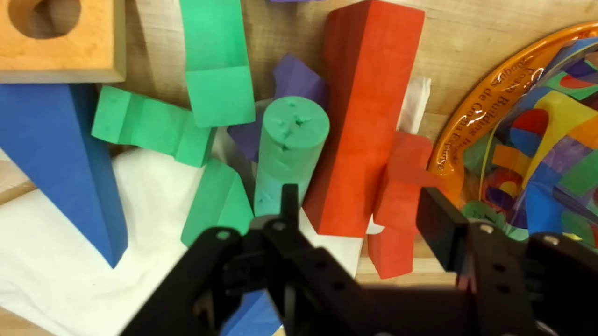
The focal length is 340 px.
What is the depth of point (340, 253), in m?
0.382
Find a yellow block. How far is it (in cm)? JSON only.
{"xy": [77, 57], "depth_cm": 19.5}
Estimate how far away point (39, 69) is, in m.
0.192
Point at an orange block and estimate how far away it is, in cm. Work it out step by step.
Position in the image: (391, 244)
Edge pixels: (368, 253), (413, 253)
Size in pixels = 413 − 368 = 45 px
True size ≈ 4.8 cm
Depth = focal length × true size ÷ size in pixels = 340 × 4.8 ÷ 45 = 36.3 cm
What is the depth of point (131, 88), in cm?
25.9
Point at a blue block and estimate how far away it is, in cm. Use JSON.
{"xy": [48, 143], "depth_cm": 22.2}
